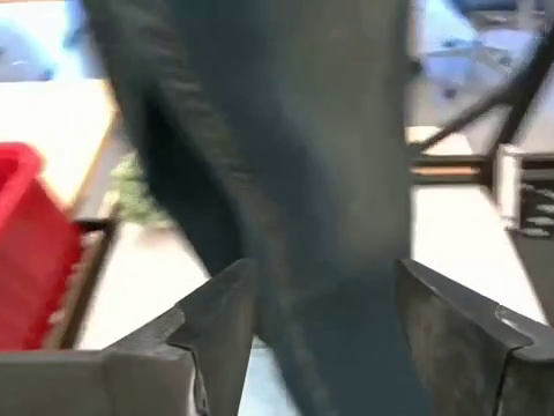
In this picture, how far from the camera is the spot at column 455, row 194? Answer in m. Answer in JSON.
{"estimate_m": 0.746}
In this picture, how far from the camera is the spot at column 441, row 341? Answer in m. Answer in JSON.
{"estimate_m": 0.076}
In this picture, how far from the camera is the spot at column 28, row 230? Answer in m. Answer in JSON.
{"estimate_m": 0.511}
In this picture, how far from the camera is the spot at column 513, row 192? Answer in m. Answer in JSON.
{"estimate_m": 0.693}
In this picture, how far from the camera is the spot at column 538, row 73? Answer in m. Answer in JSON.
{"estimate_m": 0.569}
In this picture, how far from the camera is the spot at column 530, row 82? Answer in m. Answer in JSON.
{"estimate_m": 0.583}
